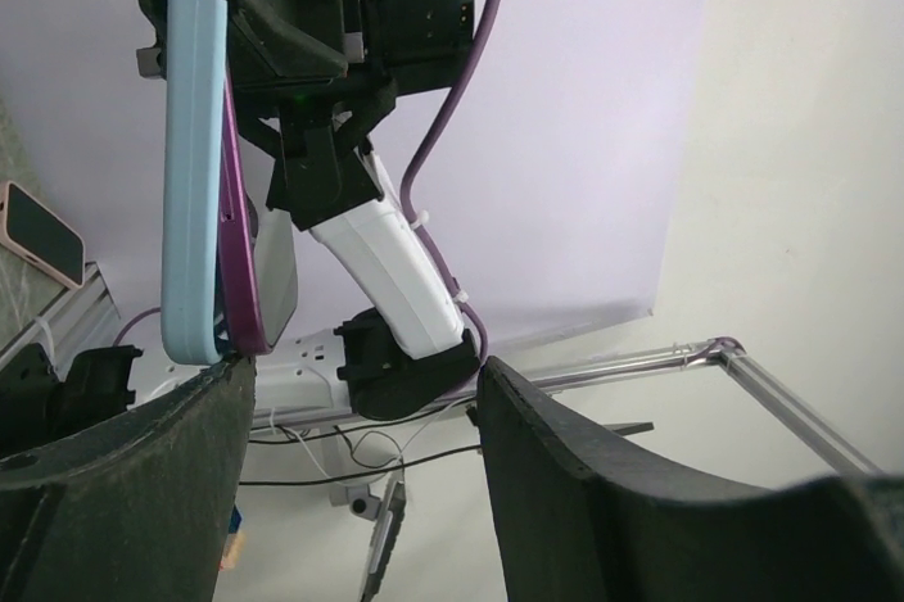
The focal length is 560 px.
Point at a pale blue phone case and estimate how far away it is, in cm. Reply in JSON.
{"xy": [200, 127], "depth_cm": 11.3}
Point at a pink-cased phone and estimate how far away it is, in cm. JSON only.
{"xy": [34, 232], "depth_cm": 62.1}
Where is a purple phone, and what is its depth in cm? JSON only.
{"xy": [234, 220], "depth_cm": 12.5}
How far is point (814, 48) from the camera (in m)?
0.822
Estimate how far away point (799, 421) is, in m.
0.723
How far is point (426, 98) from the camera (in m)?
0.704
